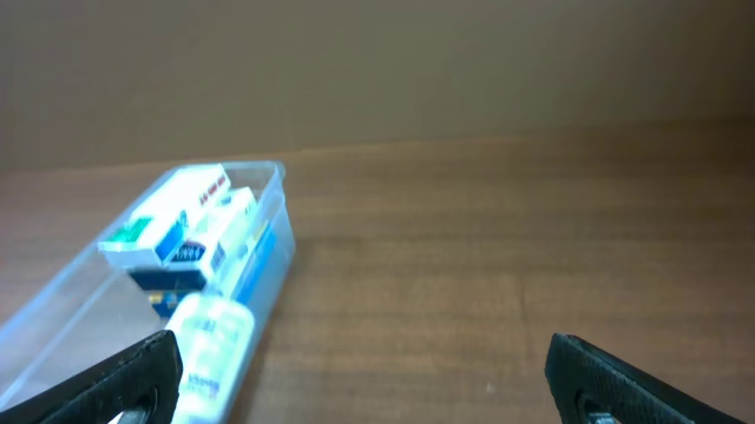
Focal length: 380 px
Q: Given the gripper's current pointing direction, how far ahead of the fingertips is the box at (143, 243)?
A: roughly 18.0 centimetres
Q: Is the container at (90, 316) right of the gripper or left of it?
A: left
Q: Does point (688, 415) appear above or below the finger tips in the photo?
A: below
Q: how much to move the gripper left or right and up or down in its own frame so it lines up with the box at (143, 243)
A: left by 17.7 centimetres / down by 7.2 centimetres
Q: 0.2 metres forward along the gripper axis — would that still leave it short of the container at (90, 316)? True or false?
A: false
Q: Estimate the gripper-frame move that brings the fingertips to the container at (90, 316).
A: left by 22.1 centimetres / down by 12.5 centimetres / forward by 16.0 centimetres
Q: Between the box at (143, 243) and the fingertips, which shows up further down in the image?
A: the fingertips
